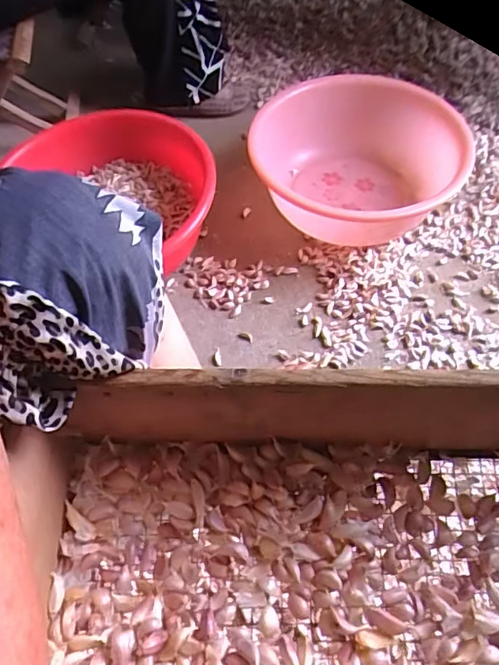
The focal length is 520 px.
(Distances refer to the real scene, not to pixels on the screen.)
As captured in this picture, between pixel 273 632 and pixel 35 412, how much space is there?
20.3 cm

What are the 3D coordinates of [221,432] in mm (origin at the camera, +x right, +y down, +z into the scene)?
(-19, 69, 356)

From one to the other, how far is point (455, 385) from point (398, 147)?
770mm

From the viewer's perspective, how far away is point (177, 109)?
1.107 metres

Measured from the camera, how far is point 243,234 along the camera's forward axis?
3.134 ft

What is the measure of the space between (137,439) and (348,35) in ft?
3.875

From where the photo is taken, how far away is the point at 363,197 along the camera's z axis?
0.967 metres

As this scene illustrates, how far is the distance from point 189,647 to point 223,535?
6.8 centimetres

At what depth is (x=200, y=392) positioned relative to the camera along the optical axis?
30.3cm

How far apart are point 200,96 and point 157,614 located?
3.361 ft

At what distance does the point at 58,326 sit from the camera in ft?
0.864

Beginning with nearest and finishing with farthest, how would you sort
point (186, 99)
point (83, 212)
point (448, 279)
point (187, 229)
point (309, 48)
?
1. point (83, 212)
2. point (187, 229)
3. point (448, 279)
4. point (186, 99)
5. point (309, 48)

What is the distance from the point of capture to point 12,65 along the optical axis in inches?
35.03

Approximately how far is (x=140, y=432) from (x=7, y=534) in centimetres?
15.9

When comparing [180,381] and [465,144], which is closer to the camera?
[180,381]

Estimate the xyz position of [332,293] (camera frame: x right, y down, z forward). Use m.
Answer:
(0.135, -0.064, 0.847)

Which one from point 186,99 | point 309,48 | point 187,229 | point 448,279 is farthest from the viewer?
point 309,48

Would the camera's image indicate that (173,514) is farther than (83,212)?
Yes

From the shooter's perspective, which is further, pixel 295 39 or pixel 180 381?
pixel 295 39

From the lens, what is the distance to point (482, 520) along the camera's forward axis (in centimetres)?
34.7

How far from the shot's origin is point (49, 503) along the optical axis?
13.21 inches

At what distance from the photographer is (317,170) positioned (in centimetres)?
98.6

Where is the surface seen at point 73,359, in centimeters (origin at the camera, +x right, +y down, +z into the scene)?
(-9.3, 1.4, 27.3)
